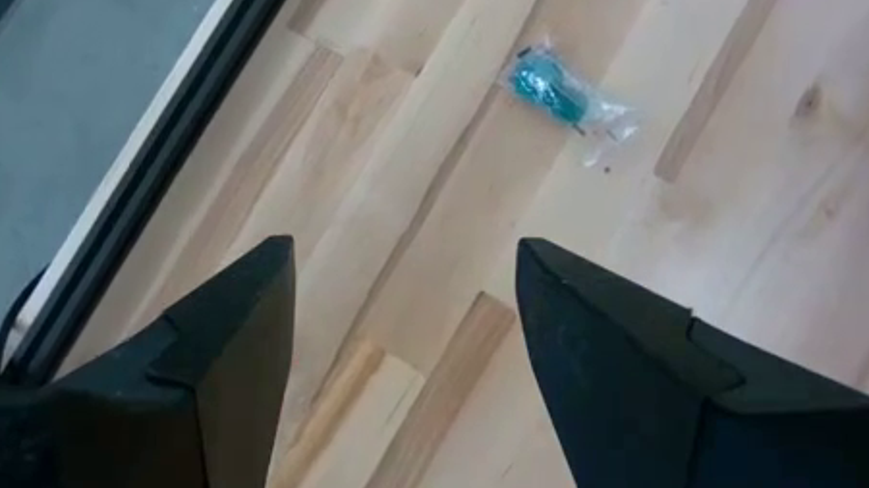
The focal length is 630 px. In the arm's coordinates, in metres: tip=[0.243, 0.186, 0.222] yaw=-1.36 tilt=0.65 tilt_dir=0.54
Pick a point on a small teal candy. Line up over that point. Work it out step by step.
Small teal candy: at (541, 81)
Going straight down, the gripper lands at: (477, 301)
Error right in the image ≈ 0.041 m
Error up in the image ≈ 0.113 m
Image right, in the arm's axes = (cos(yaw), sin(yaw)) = (cos(-1.36), sin(-1.36)) = (0.209, -0.978)
Image up, in the arm's axes = (-sin(yaw), cos(yaw)) = (0.978, 0.209)
Move = error right · image right + error up · image up = 0.041 · (0.209, -0.978) + 0.113 · (0.978, 0.209) = (0.119, -0.016) m
New position = tip + move = (0.243, 0.186) + (0.119, -0.016) = (0.362, 0.170) m
Length of the move = √(0.119² + (-0.016)²) = 0.120 m
Lined up to begin with (within 0.02 m)? 0.120 ≥ 0.02, so no
